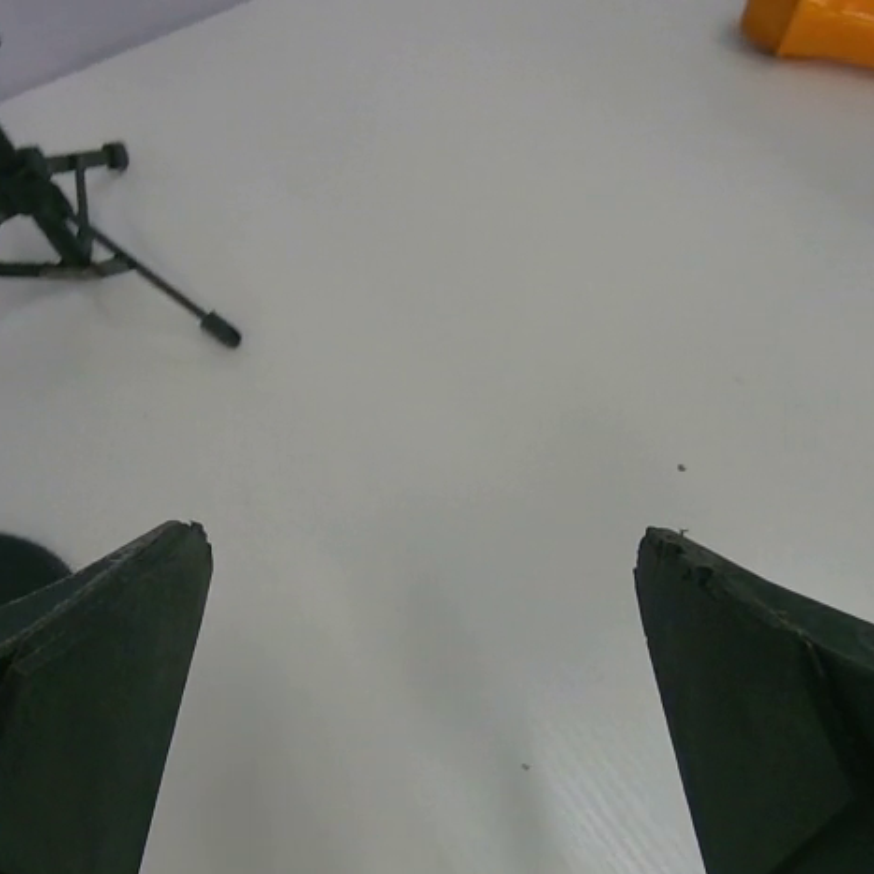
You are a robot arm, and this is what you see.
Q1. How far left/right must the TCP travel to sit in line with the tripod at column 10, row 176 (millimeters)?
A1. Left: 196 mm

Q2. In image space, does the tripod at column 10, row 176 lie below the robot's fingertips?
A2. No

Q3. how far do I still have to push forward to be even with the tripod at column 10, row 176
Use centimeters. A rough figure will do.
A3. 24 cm

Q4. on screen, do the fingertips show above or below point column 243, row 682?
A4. Above

